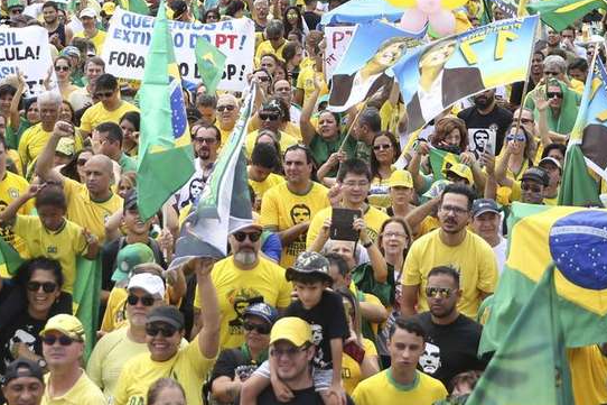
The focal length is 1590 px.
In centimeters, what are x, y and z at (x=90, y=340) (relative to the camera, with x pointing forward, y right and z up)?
(855, -115, -74)

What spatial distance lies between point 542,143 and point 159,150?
3.87 meters

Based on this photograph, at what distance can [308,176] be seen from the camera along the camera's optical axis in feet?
31.4

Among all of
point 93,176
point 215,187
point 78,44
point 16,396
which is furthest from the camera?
point 78,44

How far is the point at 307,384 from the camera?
21.9ft

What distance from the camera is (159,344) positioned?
7218mm

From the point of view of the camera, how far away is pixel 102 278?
8938mm

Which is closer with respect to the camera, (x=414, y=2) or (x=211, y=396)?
(x=211, y=396)

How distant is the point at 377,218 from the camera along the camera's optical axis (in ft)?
30.1

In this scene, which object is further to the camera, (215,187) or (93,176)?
(93,176)

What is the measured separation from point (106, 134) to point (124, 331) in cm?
284

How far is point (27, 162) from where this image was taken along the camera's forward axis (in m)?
11.4

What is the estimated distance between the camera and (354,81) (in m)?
11.6

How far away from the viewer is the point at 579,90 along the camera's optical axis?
13.3m

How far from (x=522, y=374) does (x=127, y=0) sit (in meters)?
12.1

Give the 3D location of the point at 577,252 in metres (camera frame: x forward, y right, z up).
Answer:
(7.24, 1.25, -0.23)

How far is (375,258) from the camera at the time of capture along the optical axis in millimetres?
8515

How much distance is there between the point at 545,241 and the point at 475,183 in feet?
10.7

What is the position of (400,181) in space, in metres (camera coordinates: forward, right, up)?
(9.53, 0.58, 0.13)

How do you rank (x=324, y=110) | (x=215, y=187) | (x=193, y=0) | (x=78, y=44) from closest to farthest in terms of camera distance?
(x=215, y=187) < (x=324, y=110) < (x=78, y=44) < (x=193, y=0)

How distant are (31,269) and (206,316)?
1333 millimetres

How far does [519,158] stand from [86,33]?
6882 millimetres

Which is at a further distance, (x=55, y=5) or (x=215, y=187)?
(x=55, y=5)
